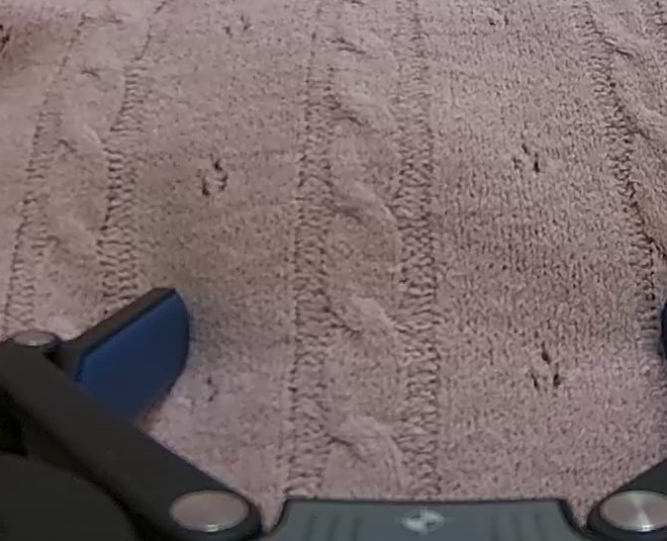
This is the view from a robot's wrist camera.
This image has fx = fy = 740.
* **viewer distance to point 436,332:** 5.4 inches.
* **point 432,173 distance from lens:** 6.1 inches.
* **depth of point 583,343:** 5.2 inches.
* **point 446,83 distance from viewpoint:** 6.7 inches.
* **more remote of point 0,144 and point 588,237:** Point 0,144.
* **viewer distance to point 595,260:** 5.5 inches.
